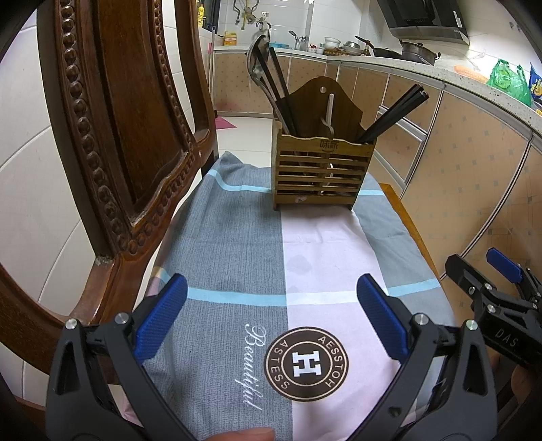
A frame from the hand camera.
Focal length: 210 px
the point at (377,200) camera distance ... 13.9 inches
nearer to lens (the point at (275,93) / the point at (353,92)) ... the point at (275,93)
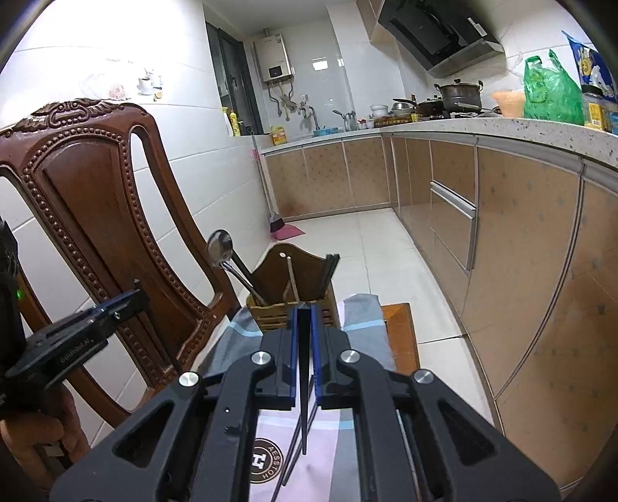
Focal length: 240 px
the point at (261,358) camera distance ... 3.2 inches
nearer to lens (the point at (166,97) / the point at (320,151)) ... the point at (166,97)
